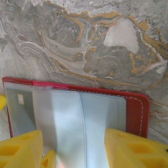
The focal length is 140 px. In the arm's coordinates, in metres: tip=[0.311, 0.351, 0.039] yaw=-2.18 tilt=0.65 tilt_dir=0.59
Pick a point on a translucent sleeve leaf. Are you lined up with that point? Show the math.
Translucent sleeve leaf: pixel (61, 126)
Where the gripper would land if it went straight down: (86, 124)
Offset right in the picture: about -0.024 m
Offset up in the picture: about -0.007 m
Picture right, in the arm's axes = (cos(yaw), sin(yaw)) = (cos(-2.18), sin(-2.18)) = (-0.572, -0.820)
Picture up, in the arm's axes = (-sin(yaw), cos(yaw)) = (0.820, -0.572)
Move = offset right * picture right + offset up * picture up = -0.024 * (-0.572, -0.820) + (-0.007) * (0.820, -0.572) = (0.008, 0.024) m
Goal = tip + move = (0.311, 0.351) + (0.008, 0.024) = (0.319, 0.375) m
Distance to move = sqrt(0.008^2 + 0.024^2) = 0.025 m
Lined up (within 0.02 m)? 0.025 >= 0.02, so no
